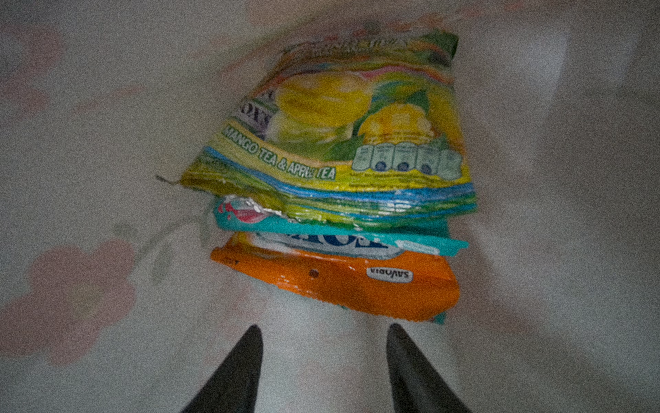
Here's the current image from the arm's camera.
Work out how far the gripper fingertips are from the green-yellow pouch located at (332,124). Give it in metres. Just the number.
0.093
